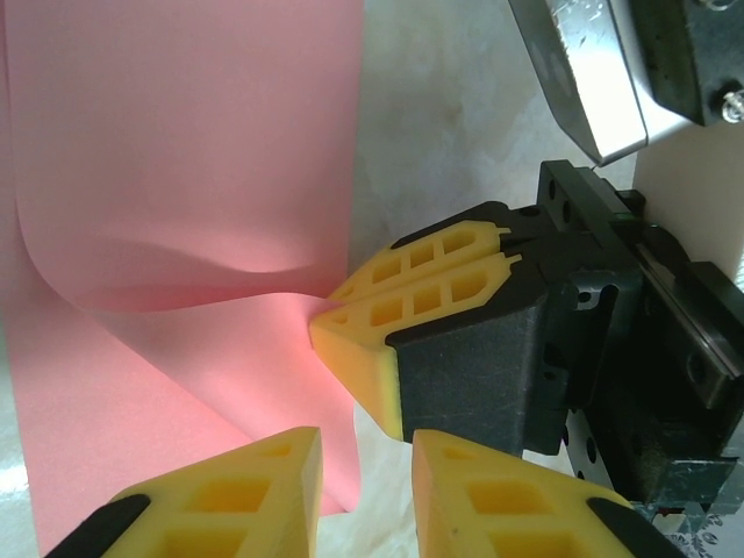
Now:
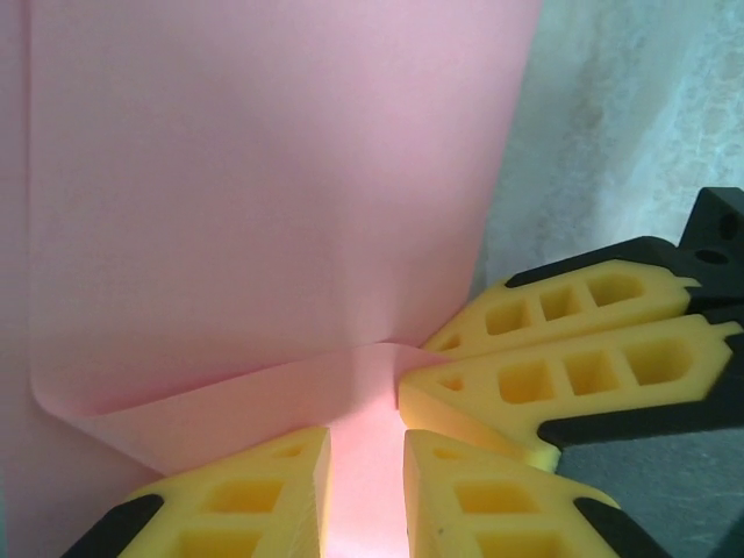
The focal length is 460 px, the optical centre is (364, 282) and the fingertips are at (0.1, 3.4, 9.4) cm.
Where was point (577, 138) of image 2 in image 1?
[439, 129]
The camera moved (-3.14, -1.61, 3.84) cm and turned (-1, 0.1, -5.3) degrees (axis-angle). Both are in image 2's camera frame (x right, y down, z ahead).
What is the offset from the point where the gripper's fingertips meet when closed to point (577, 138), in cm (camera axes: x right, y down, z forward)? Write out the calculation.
In image 1: (439, 129)
Lens distortion: small
Without the rotation = (439, 129) rotated by (1, -0.1, 5.3) degrees = (453, 128)
Parallax in x = 453 - 577 = -124 px
Pixels from centre = 453 - 364 = 89 px
Depth = (focal length * move right - pixels from centre * move ahead) / parallax = (460 * (-3.14) - 89 * 3.84) / (-124) = (-1444.4 - 341.76) / (-124) = -1786.16 / (-124) = 14.4 cm
Right of the camera = (x - centre x) * depth / focal length = (577 - 364) * 14.4 / 460 = 6.7 cm
Down from the camera = (y - centre y) * depth / focal length = (138 - 282) * 14.4 / 460 = -4.5 cm
From the fingertips = (right, down, depth) - fingertips = (6.7, -4.5, 14.4) - (0.1, 3.4, 9.4) = (6.6, -7.9, 5.0) cm
Would closing now pinch that exact spot? no
